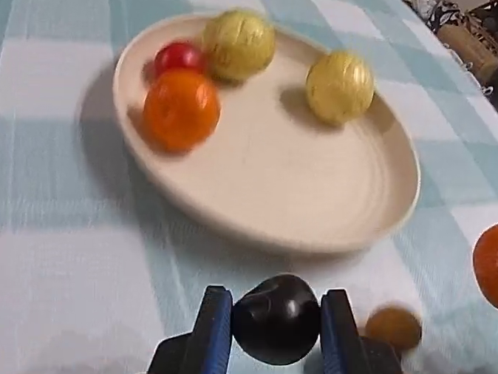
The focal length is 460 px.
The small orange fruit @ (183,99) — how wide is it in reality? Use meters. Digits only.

0.051

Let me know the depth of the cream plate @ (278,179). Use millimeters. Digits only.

305

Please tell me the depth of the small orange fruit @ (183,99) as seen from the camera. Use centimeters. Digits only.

26.2

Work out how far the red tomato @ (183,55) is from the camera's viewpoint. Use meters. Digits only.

0.303

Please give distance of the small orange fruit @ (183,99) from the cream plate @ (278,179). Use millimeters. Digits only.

85

